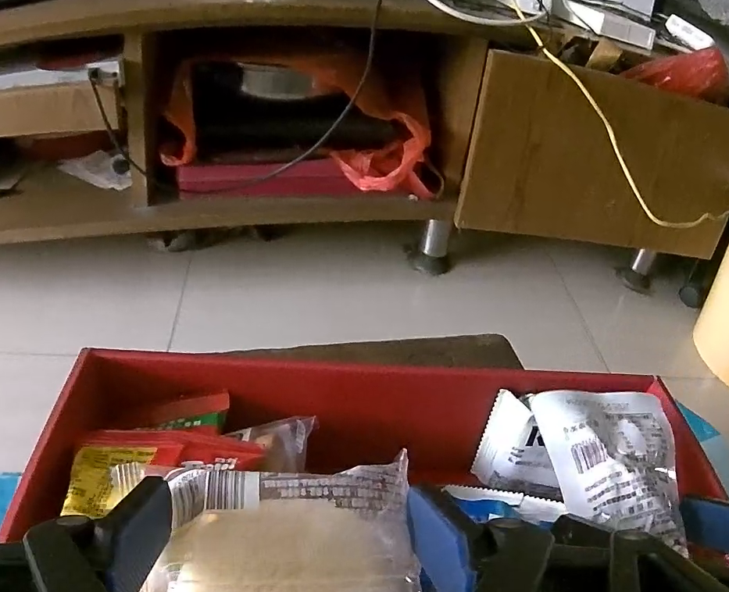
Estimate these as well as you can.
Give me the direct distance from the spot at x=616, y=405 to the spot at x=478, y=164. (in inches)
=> About 20.1 inches
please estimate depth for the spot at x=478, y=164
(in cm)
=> About 68.5 centimetres
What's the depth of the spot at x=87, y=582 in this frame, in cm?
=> About 7.1 centimetres
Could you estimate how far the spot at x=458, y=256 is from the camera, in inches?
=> About 35.9 inches
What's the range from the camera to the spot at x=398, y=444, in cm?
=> About 26.4 centimetres
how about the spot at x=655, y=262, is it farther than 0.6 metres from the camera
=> Yes
